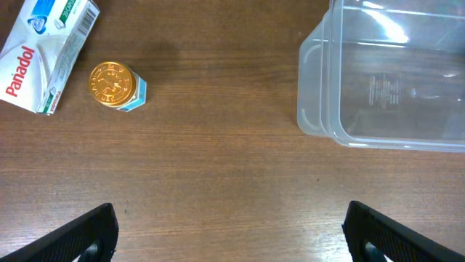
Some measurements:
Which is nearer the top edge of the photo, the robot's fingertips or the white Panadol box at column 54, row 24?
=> The white Panadol box at column 54, row 24.
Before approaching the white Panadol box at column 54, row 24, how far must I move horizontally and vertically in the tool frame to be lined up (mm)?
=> Left 171 millimeters; up 66 millimeters.
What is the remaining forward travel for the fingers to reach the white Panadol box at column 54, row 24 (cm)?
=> Approx. 17.4 centimeters.
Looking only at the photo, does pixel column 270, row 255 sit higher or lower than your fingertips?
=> Lower.
